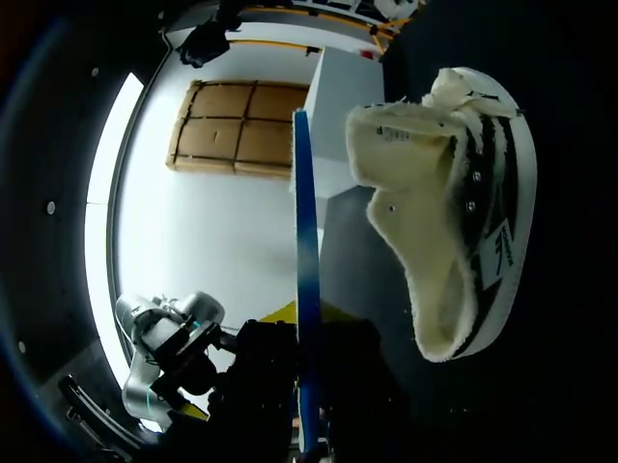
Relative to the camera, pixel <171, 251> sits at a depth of 1.40 m.
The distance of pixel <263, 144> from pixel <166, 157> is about 0.82 m.
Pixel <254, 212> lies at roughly 1.49 m from the camera.
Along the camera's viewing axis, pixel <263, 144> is 1.35 m out.
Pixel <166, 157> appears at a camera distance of 1.27 m.
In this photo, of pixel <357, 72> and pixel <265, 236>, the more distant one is pixel <265, 236>.
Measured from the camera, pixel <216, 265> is 1.47 m away.
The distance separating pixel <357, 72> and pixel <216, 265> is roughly 1.54 m.
